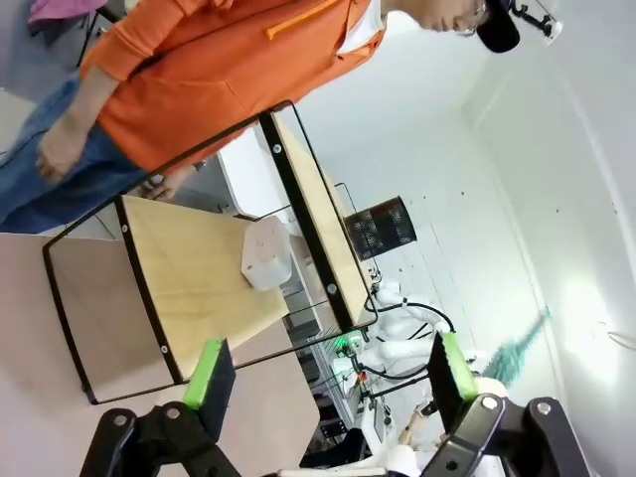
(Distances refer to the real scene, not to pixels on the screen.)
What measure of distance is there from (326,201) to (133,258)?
0.212 metres

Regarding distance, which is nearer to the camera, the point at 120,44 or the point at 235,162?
the point at 120,44

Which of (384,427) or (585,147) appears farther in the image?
(384,427)

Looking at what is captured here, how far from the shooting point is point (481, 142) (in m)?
3.414

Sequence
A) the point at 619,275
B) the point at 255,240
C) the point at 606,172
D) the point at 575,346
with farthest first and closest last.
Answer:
the point at 575,346 → the point at 619,275 → the point at 606,172 → the point at 255,240

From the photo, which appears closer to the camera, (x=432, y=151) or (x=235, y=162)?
(x=235, y=162)

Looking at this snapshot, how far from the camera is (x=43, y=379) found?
29.6 centimetres

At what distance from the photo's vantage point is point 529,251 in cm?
326.4

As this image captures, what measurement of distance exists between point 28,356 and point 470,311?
3.793m

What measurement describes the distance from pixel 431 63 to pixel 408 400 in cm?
311.0

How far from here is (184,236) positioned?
435mm

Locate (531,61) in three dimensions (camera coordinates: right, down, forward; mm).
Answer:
(1367, -1179, 1830)

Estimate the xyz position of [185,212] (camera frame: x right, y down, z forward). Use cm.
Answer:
(-17.8, -4.2, 45.6)

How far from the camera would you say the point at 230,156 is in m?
1.328

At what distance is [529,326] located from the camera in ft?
11.017

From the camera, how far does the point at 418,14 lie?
555 mm

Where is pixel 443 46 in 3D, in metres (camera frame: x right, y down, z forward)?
(0.859, -1.363, 2.127)

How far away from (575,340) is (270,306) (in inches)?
129.91

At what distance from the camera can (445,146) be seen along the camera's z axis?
3.535 m

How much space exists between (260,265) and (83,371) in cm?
30.9

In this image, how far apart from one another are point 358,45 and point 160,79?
14.24 inches

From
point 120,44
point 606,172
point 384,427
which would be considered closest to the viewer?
point 120,44

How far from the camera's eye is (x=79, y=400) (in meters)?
0.334
